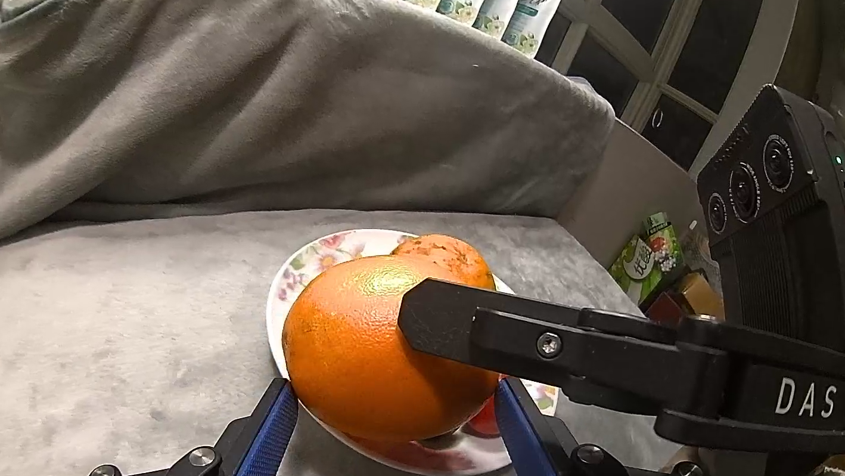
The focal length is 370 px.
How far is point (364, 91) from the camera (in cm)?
25.6
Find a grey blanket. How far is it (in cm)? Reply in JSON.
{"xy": [186, 83], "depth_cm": 18.4}
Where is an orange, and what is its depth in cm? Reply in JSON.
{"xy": [355, 371], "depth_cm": 9.8}
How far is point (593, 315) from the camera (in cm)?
6.9
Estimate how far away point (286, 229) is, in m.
0.278
